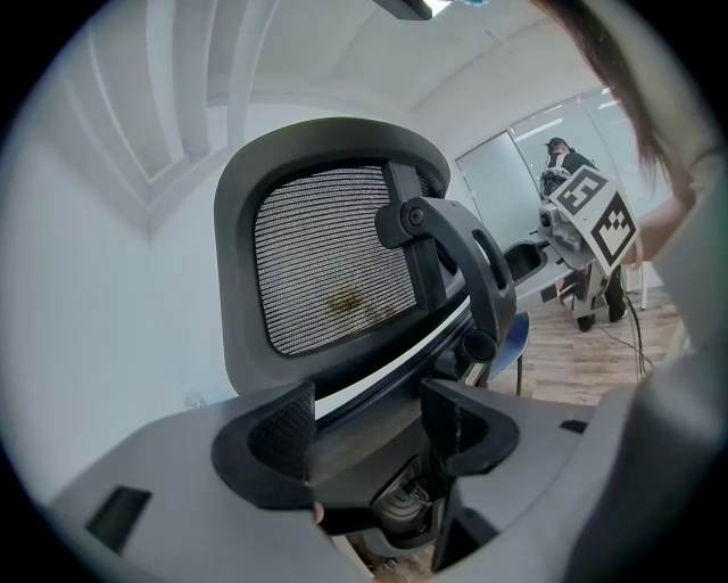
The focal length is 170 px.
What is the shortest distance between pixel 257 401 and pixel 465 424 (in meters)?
0.08

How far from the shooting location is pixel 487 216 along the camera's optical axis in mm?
1853

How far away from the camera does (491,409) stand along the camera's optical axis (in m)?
0.05

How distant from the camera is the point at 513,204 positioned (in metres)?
1.56

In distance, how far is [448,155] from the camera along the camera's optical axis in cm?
183.7

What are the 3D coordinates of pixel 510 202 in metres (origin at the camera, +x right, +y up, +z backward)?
(1.790, 1.113, -1.584)

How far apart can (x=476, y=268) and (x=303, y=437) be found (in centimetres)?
12.7

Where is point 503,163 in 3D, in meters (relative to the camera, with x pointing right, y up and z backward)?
(1.697, 1.580, -1.448)

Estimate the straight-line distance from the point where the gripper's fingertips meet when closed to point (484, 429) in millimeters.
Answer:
75

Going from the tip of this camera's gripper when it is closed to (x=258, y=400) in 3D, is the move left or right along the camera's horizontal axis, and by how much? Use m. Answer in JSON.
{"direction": "left", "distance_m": 0.051}

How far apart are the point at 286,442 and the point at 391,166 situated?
170mm

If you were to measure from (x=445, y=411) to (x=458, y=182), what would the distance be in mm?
2619

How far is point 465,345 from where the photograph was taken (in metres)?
0.10

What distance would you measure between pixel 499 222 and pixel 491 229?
13.7 cm

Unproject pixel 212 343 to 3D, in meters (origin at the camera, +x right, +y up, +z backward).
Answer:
(-0.615, -0.205, -0.545)

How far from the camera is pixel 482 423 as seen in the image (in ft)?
0.14

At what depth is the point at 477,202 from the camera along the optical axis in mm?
1875

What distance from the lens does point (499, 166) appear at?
1495 millimetres

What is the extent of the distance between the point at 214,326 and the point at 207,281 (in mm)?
182

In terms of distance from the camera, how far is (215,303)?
56.8 centimetres
